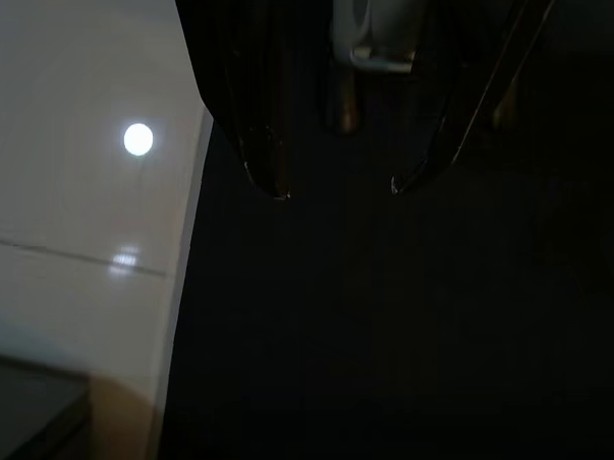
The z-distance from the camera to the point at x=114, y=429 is 72.0 cm.
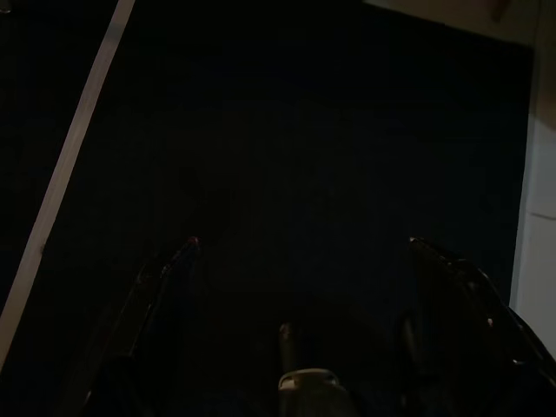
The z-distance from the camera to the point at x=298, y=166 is 60.0 cm.
